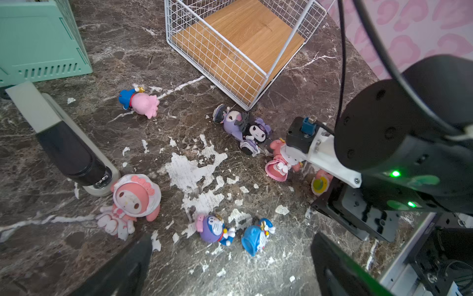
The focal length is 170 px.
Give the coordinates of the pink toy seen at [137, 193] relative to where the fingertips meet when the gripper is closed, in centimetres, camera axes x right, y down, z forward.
[-10.1, -0.4, 8.3]

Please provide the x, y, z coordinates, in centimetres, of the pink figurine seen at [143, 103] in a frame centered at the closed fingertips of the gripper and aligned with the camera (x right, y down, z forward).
[-12.3, -10.8, 13.7]

